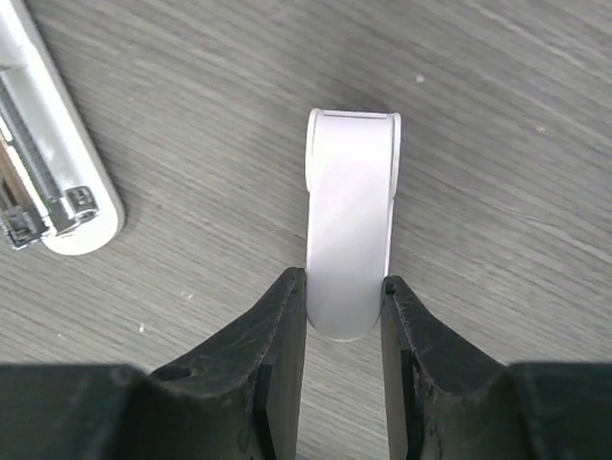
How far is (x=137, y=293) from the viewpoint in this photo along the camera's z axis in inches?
7.61

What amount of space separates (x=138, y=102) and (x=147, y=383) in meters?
0.151

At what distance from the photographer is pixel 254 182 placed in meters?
0.177

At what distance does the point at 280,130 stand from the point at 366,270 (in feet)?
0.197

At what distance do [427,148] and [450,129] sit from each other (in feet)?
0.033

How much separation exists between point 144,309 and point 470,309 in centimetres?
12.3

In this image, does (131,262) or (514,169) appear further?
(131,262)

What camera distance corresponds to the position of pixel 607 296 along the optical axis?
17.2 centimetres

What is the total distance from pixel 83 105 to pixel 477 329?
0.530ft

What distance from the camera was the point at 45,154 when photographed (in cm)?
16.6

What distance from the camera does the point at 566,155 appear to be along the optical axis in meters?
0.162

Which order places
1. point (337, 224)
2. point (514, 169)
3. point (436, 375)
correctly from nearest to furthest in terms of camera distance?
1. point (436, 375)
2. point (337, 224)
3. point (514, 169)

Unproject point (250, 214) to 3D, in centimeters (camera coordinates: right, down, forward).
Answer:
(-1.9, -0.6, 18.0)

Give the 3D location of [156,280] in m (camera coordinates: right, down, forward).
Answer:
(-0.055, 0.019, 0.191)

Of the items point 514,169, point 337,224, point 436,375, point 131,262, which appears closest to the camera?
point 436,375

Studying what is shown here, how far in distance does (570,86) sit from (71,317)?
0.653ft

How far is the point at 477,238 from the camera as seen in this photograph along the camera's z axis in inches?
6.80

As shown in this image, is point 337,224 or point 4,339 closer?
point 337,224

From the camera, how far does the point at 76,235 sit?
17.9cm

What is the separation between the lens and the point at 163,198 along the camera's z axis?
0.183 meters

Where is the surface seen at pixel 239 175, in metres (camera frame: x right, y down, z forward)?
(-0.023, -0.019, 0.177)

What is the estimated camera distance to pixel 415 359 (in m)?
0.081

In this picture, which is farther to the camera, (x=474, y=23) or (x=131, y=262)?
(x=131, y=262)
